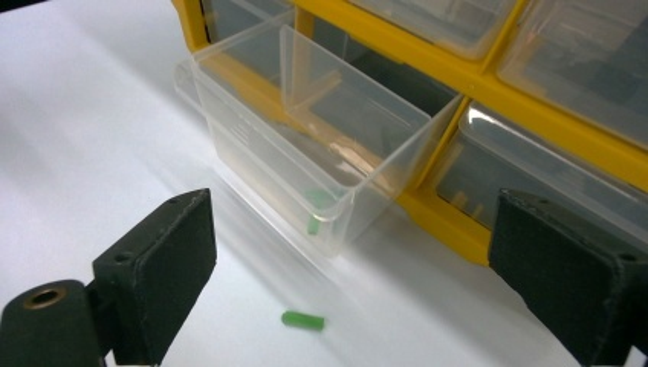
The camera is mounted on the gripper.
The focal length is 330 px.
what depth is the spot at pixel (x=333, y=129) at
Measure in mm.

242

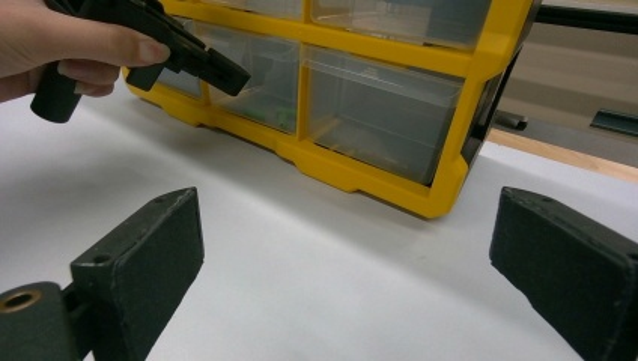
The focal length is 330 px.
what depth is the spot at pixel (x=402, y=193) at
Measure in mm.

237

